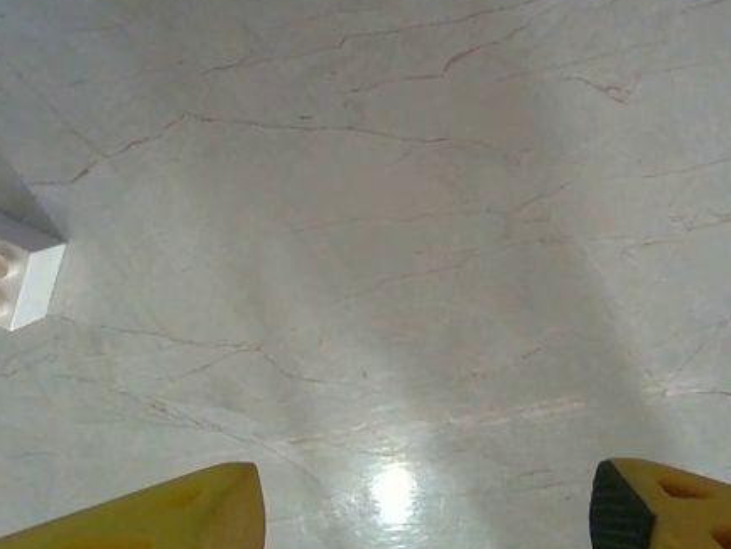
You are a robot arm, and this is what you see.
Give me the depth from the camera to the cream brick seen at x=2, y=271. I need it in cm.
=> roughly 23.5 cm
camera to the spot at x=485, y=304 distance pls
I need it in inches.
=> roughly 8.9 in
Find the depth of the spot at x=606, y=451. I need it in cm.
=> roughly 22.9 cm
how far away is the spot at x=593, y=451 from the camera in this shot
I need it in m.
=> roughly 0.230 m
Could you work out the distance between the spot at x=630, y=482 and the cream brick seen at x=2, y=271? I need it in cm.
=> roughly 22.1 cm
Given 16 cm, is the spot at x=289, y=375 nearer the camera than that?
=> no
